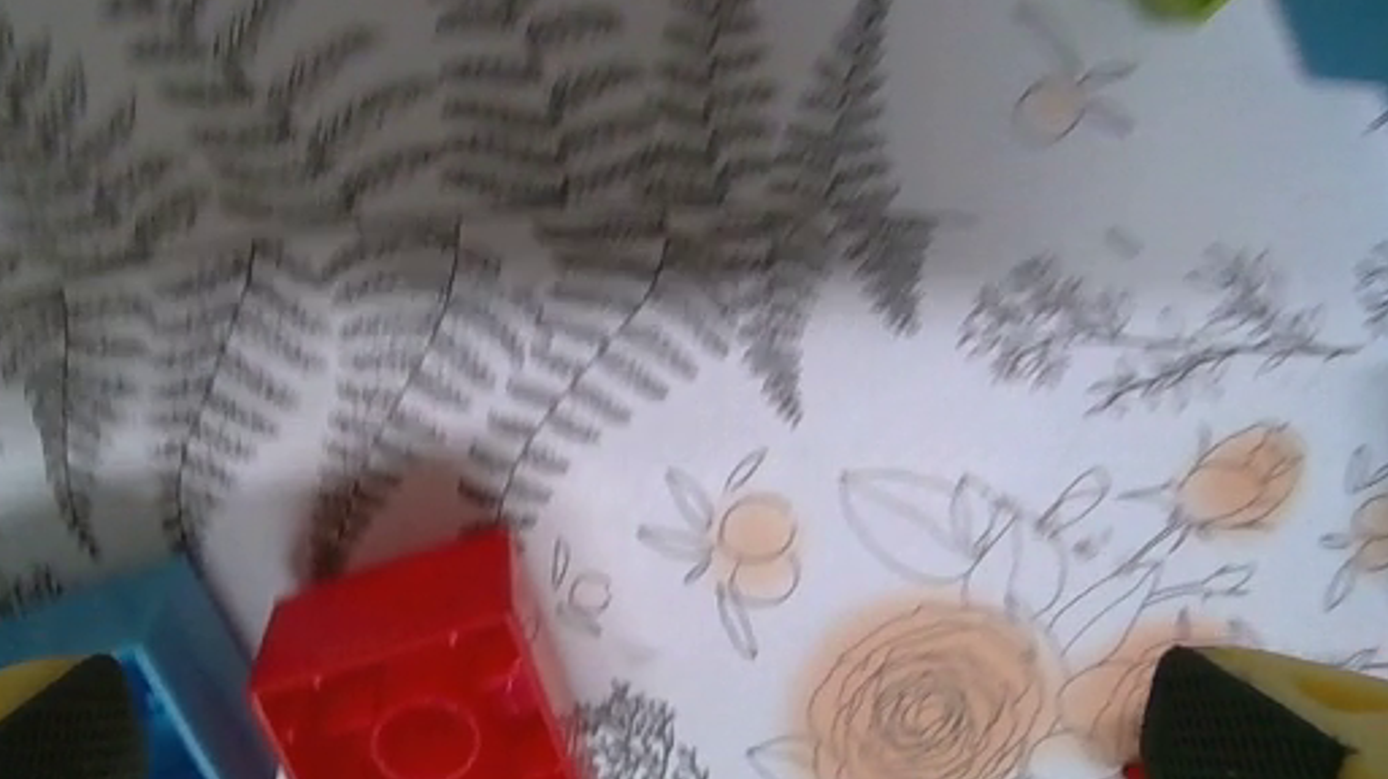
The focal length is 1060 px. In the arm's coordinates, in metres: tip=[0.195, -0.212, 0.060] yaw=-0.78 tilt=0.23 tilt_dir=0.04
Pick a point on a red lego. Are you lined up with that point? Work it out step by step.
Red lego: at (407, 691)
Spot straight below the gripper: (578, 473)
Offset right in the picture ≈ -0.022 m
Offset up in the picture ≈ -0.018 m
Picture right, in the arm's axes = (cos(yaw), sin(yaw)) = (cos(-0.78), sin(-0.78)) = (0.711, -0.703)
Picture up, in the arm's axes = (-sin(yaw), cos(yaw)) = (0.703, 0.711)
Move = offset right × picture right + offset up × picture up = -0.022 × (0.711, -0.703) + (-0.018) × (0.703, 0.711) = (-0.028, 0.003) m
Target = tip + move = (0.195, -0.212) + (-0.028, 0.003) = (0.167, -0.209) m
Length of the move = √((-0.028)² + 0.003²) = 0.028 m
Lined up (within 0.02 m)? 0.028 ≥ 0.02, so no
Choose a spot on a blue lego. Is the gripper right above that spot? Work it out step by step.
Blue lego: at (155, 618)
Spot straight below the gripper: (578, 473)
Offset right in the picture ≈ -0.051 m
Offset up in the picture ≈ -0.008 m
Picture right, in the arm's axes = (cos(yaw), sin(yaw)) = (cos(-0.78), sin(-0.78)) = (0.711, -0.703)
Picture up, in the arm's axes = (-sin(yaw), cos(yaw)) = (0.703, 0.711)
Move = offset right × picture right + offset up × picture up = -0.051 × (0.711, -0.703) + (-0.008) × (0.703, 0.711) = (-0.042, 0.030) m
Target = tip + move = (0.195, -0.212) + (-0.042, 0.030) = (0.153, -0.182) m
Length of the move = √((-0.042)² + 0.030²) = 0.052 m
Lined up (within 0.02 m)? 0.052 ≥ 0.02, so no
